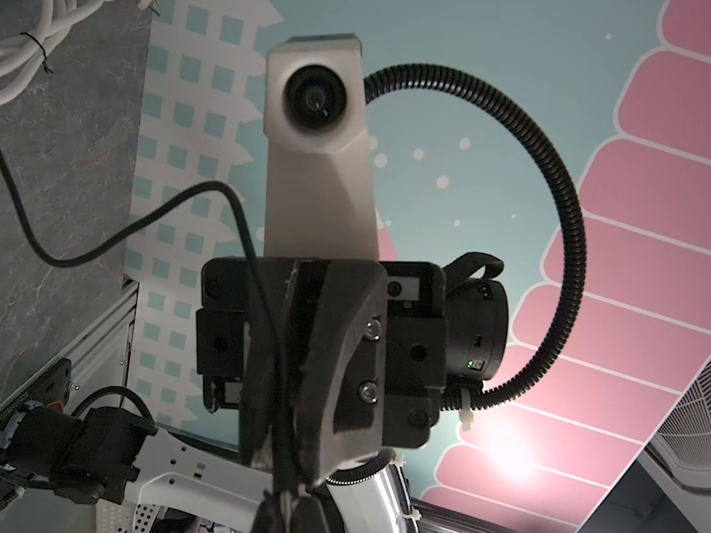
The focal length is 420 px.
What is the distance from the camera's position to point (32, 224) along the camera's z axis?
14.54 inches

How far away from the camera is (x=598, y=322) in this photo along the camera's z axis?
0.728m

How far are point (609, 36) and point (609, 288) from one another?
32.8 cm

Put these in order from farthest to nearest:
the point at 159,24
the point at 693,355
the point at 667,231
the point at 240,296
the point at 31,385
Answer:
the point at 693,355 > the point at 667,231 > the point at 159,24 > the point at 31,385 > the point at 240,296

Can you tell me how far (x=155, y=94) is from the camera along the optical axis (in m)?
0.604

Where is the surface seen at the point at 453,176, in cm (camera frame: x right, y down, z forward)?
(13.7, -12.1, 65.8)

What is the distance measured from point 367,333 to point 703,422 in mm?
2182

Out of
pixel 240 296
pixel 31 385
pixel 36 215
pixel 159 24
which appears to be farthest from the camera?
pixel 159 24

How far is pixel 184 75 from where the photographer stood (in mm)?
600

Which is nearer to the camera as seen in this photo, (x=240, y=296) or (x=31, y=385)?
(x=240, y=296)

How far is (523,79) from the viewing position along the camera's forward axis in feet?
2.062

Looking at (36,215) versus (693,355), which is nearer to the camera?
(36,215)

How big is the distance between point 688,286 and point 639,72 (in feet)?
0.997

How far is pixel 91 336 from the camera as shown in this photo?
0.557m

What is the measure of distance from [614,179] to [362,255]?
0.616m

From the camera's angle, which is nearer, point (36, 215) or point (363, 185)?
point (363, 185)

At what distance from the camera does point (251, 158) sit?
637 mm

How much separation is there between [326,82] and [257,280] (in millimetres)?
71

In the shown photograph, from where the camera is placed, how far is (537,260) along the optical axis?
69.7 cm

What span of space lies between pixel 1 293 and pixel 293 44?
1.229 ft

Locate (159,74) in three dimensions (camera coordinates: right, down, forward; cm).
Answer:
(-29.1, -26.6, 59.7)

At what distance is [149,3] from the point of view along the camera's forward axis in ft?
1.549

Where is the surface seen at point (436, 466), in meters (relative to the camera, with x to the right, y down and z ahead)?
(0.142, 0.345, 0.797)
